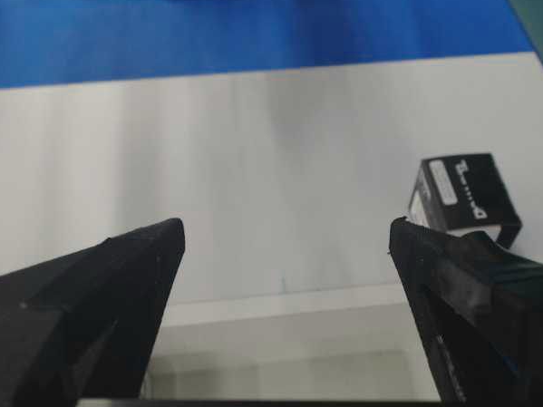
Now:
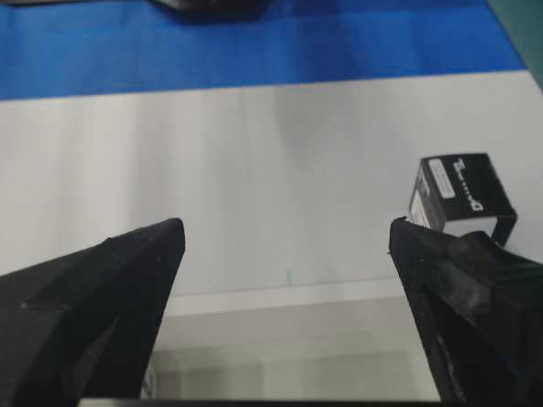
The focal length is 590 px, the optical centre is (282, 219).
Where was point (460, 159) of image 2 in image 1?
[462, 161]
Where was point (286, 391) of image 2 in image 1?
[283, 394]
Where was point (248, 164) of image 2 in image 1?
[242, 160]
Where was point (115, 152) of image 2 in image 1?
[103, 147]
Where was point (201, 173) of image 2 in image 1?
[193, 170]
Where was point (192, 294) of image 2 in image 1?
[186, 301]
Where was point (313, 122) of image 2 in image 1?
[309, 114]
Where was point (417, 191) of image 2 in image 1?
[417, 192]
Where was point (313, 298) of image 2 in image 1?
[310, 305]
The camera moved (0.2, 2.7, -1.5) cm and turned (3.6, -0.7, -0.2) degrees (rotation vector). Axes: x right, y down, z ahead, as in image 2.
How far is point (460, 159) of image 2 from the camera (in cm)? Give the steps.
Match in image 1: (462, 161)
Lens distortion: small
Without the rotation = (462, 161) rotated by (-3.6, 0.7, 0.2) degrees = (469, 199)
Disparity in y = 199 − 159 = 40 px
Pixels from centre = 199 − 219 = -20 px
Depth = (focal length × move down − pixels from centre × move ahead) / disparity = (590 × 2.7 − (-20) × (-1.5)) / 40 = (1593 − 30) / 40 = 1563 / 40 = 39.1 cm
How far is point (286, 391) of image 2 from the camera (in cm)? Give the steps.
Match in image 1: (283, 394)
Lens distortion: small
Without the rotation = (283, 394) rotated by (-3.6, 0.7, 0.2) degrees = (290, 435)
Disparity in y = 435 − 391 = 44 px
Pixels from centre = 435 − 219 = 216 px
Depth = (focal length × move down − pixels from centre × move ahead) / disparity = (590 × 2.7 − 216 × (-1.5)) / 44 = (1593 − (-324)) / 44 = 1917 / 44 = 43.6 cm
